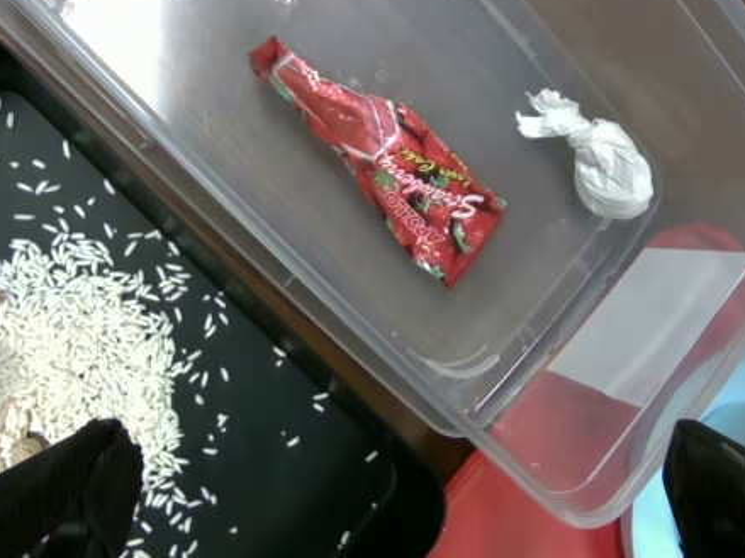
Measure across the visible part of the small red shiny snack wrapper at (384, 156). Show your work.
Actual span: about 13.5 cm
Edges: (268, 41), (480, 252)
Apparent span = sqrt((480 - 268)^2 + (252 - 41)^2) = 299 px
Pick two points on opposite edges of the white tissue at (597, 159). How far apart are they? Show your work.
Actual span: about 7.8 cm
Edges: (539, 93), (642, 210)
Apparent span = sqrt((642 - 539)^2 + (210 - 93)^2) = 156 px
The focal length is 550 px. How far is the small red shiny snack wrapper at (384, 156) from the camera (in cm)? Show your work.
Distance = focal length * actual span / apparent span = 550 * 13.5 / 299 = 24.8 cm
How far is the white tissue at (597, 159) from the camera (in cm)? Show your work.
Distance = focal length * actual span / apparent span = 550 * 7.8 / 156 = 27.5 cm
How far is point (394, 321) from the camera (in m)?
0.263
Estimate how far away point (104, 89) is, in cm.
22.5
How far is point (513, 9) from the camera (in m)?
0.284
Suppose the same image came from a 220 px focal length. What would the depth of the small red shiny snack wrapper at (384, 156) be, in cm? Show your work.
Distance = focal length * actual span / apparent span = 220 * 13.5 / 299 = 9.9 cm
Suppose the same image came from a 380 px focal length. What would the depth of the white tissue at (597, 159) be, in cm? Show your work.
Distance = focal length * actual span / apparent span = 380 * 7.8 / 156 = 19.0 cm
